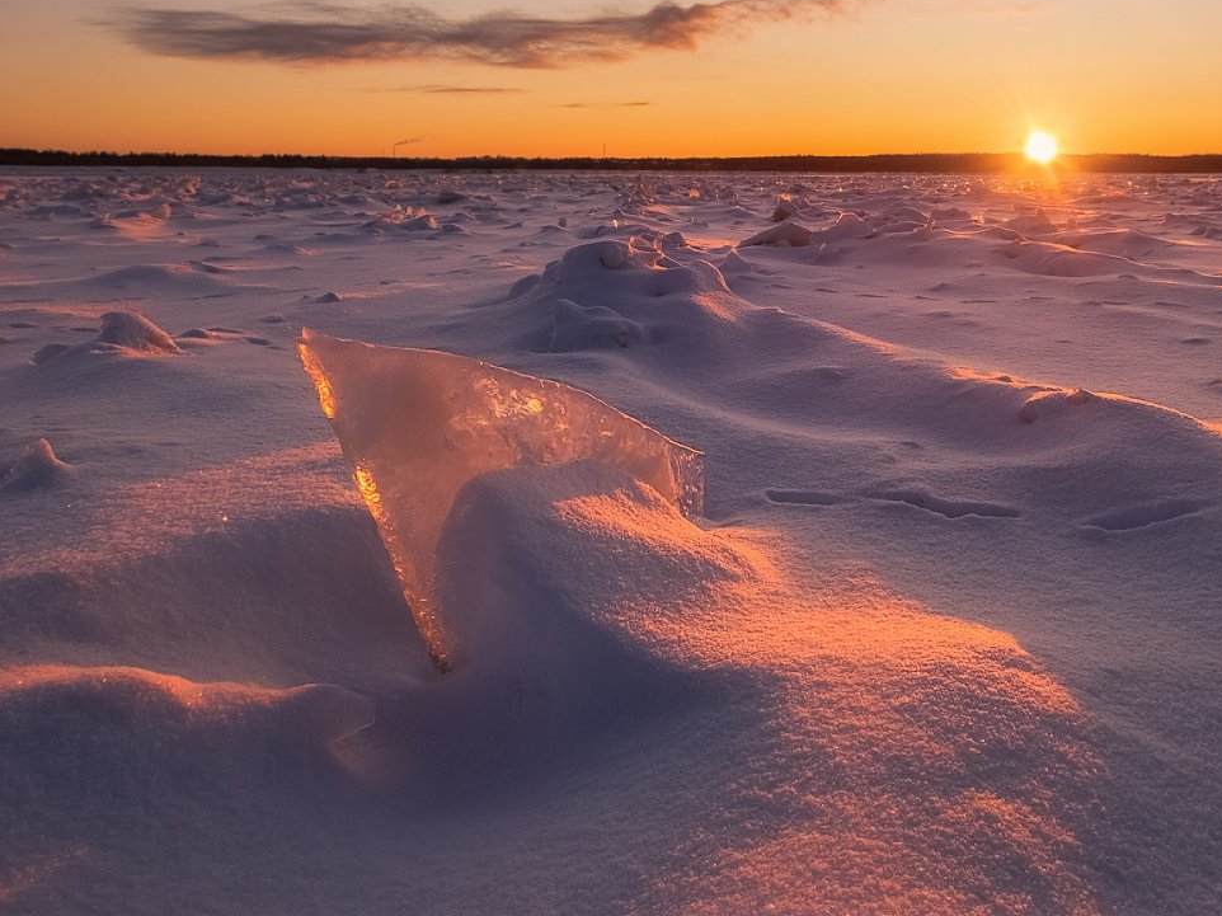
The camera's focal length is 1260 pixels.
Range to the ice shard at (466, 440)? No need to be exact. -> ~139cm
Measured side to side, is the ice shard at (466, 440) larger than 30cm? (Y/N) -> Y
